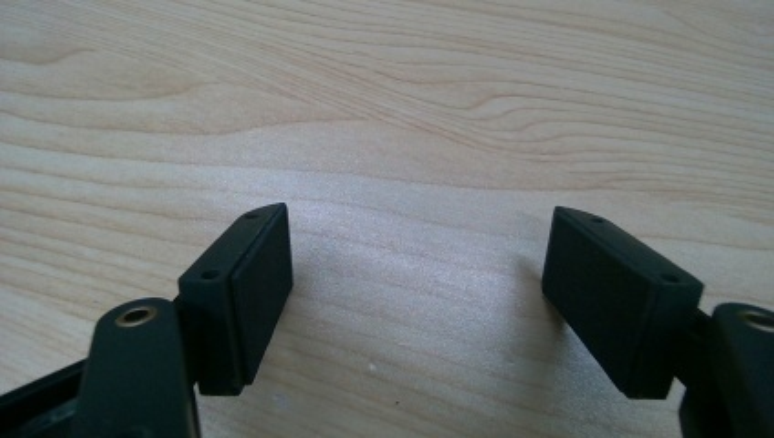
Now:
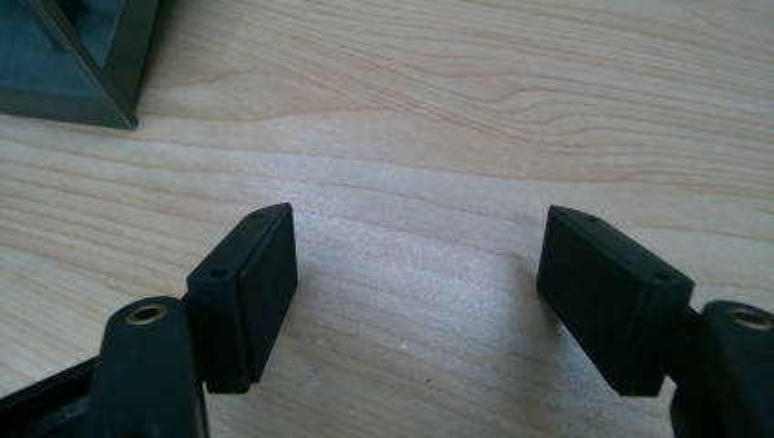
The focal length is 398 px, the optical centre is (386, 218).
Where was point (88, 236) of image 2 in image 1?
[46, 259]
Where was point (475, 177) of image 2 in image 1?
[447, 188]
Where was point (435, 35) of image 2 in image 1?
[408, 41]
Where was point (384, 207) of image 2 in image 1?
[353, 221]
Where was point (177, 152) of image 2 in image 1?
[141, 168]
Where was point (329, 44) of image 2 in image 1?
[299, 52]
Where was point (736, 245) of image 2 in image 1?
[710, 252]
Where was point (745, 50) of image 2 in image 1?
[719, 51]
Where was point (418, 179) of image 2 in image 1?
[389, 192]
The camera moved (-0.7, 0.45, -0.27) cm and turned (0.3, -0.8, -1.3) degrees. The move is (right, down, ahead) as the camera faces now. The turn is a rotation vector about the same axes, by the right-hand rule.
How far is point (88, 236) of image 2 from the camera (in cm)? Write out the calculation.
Match in image 1: (46, 259)
Lens distortion: small
With the camera's turn undone = (46, 259) rotated by (-0.3, 0.8, 1.3) degrees = (54, 253)
Parallax in x = 54 − 88 = -34 px
Pixels from centre = 54 − 386 = -332 px
Depth = (focal length × move right − pixels from centre × move ahead) ÷ parallax = (398 × (-0.7) − (-332) × (-0.27)) ÷ (-34) = (-278.6 − 89.64) ÷ (-34) = -368.24 ÷ (-34) = 10.8 cm
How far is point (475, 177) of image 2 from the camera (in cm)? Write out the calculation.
Match in image 1: (447, 188)
Lens distortion: small
With the camera's turn undone = (447, 188) rotated by (-0.3, 0.8, 1.3) degrees = (453, 191)
Parallax in x = 453 − 475 = -22 px
Pixels from centre = 453 − 386 = 67 px
Depth = (focal length × move right − pixels from centre × move ahead) ÷ parallax = (398 × (-0.7) − 67 × (-0.27)) ÷ (-22) = (-278.6 − (-18.09)) ÷ (-22) = -260.51 ÷ (-22) = 11.8 cm
